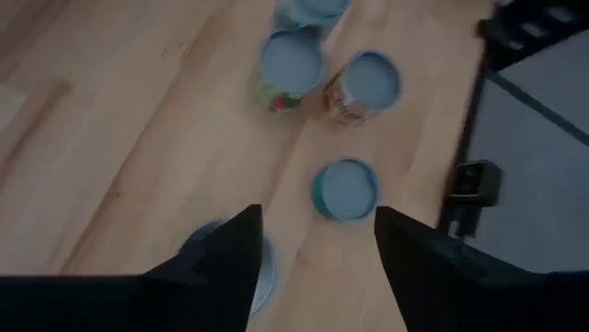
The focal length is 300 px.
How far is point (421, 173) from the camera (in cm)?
36.8
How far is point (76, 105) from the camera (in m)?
0.265
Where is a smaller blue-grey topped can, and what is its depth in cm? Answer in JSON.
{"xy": [314, 15], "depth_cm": 26.3}
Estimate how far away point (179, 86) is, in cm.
29.5
